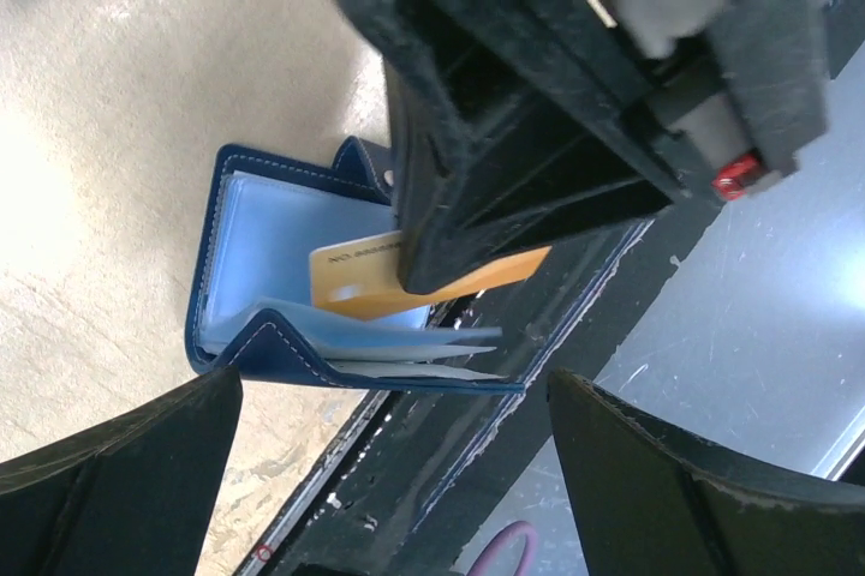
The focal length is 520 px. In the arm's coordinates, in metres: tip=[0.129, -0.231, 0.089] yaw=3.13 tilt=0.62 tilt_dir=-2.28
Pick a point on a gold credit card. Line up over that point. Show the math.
Gold credit card: at (356, 285)
Going straight down, the gripper lands at: (383, 367)
Offset right in the image ~ -0.004 m
Offset up in the image ~ 0.023 m
Image right, in the arm's axes = (cos(yaw), sin(yaw)) = (cos(3.13), sin(3.13)) = (-1.000, 0.012)
Image up, in the arm's axes = (-sin(yaw), cos(yaw)) = (-0.012, -1.000)
Move = offset right * image right + offset up * image up = -0.004 * (-1.000, 0.012) + 0.023 * (-0.012, -1.000) = (0.004, -0.023) m
Target = tip + move = (0.129, -0.231) + (0.004, -0.023) = (0.133, -0.254) m
Distance to move = sqrt(0.004**2 + (-0.023)**2) = 0.023 m
Lined up before the move (within 0.02 m)? 0.023 >= 0.02, so no
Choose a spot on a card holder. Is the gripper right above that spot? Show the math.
Card holder: at (288, 207)
Going straight down, the gripper lands at: (383, 367)
Offset right in the image ~ -0.010 m
Offset up in the image ~ 0.035 m
Image right, in the arm's axes = (cos(yaw), sin(yaw)) = (cos(3.13), sin(3.13)) = (-1.000, 0.012)
Image up, in the arm's axes = (-sin(yaw), cos(yaw)) = (-0.012, -1.000)
Move = offset right * image right + offset up * image up = -0.010 * (-1.000, 0.012) + 0.035 * (-0.012, -1.000) = (0.010, -0.035) m
Target = tip + move = (0.129, -0.231) + (0.010, -0.035) = (0.139, -0.266) m
Distance to move = sqrt(0.010**2 + (-0.035)**2) = 0.036 m
Lined up (within 0.02 m)? 0.036 >= 0.02, so no
